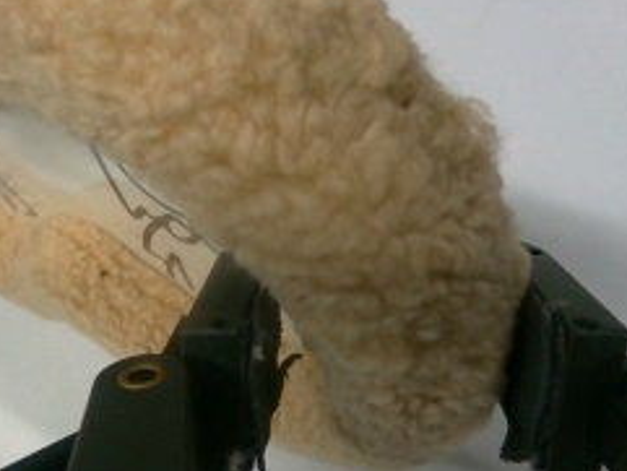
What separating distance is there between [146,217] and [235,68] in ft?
0.335

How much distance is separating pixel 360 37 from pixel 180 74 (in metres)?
0.021

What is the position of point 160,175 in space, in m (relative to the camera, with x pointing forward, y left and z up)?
(0.070, 0.019, 0.007)

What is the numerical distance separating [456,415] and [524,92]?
0.459 ft

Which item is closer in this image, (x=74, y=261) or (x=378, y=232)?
(x=378, y=232)

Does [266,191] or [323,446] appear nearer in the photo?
[266,191]

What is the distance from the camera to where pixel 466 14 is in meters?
0.216

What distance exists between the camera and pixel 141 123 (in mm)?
68

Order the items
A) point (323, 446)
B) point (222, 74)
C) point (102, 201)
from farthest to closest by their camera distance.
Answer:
point (102, 201) > point (323, 446) > point (222, 74)

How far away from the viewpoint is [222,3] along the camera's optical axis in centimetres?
6.5

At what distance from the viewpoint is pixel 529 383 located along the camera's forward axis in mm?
82

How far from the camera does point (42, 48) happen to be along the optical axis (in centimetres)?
6.9

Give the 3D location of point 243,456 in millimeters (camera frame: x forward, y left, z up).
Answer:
(79, 10, -31)

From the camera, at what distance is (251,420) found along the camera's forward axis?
7.8 cm

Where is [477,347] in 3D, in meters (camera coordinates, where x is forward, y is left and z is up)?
(0.084, -0.025, -0.017)

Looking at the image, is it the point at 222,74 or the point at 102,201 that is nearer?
the point at 222,74

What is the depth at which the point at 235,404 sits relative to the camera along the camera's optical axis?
0.078m

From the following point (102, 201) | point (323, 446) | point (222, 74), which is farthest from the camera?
point (102, 201)

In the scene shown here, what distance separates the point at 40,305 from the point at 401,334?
13.3 centimetres

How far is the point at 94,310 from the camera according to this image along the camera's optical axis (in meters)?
0.163

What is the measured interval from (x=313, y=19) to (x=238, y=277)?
0.141ft

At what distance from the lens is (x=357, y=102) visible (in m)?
0.069
